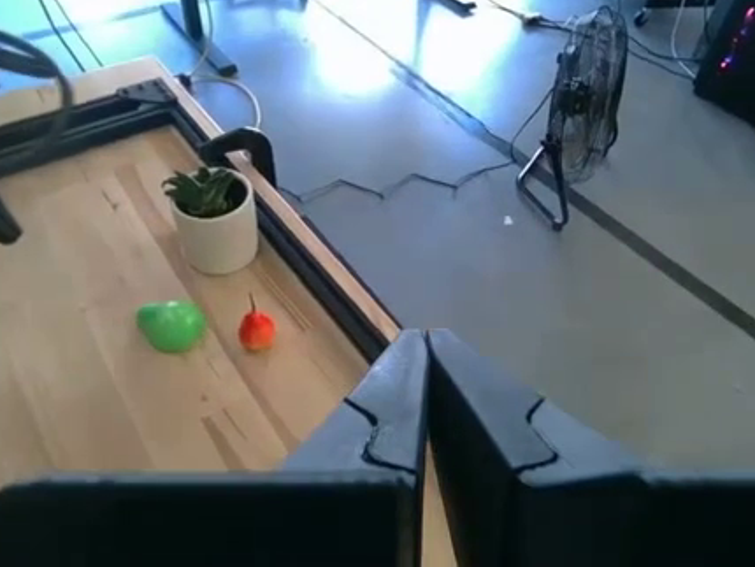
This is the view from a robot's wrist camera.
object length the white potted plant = 10.2 centimetres
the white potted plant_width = 7.1 centimetres
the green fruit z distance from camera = 49.0 centimetres
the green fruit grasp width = 5.7 centimetres
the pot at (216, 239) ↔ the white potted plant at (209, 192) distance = 4.4 centimetres
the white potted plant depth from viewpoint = 51.8 centimetres
